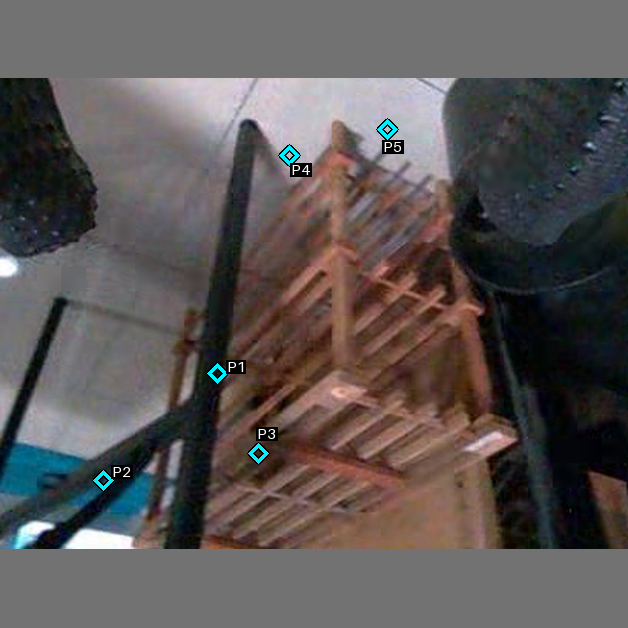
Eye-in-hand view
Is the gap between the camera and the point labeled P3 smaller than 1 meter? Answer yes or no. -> Yes.
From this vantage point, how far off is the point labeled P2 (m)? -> Roughly 0.725 meters.
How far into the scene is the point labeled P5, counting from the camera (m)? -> Roughly 0.877 meters.
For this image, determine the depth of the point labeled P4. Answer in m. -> Roughly 0.918 meters.
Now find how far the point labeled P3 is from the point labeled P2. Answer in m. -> Roughly 0.177 meters.
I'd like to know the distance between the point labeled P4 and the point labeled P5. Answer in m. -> Roughly 0.152 meters.
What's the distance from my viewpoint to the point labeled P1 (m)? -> Roughly 0.647 meters.
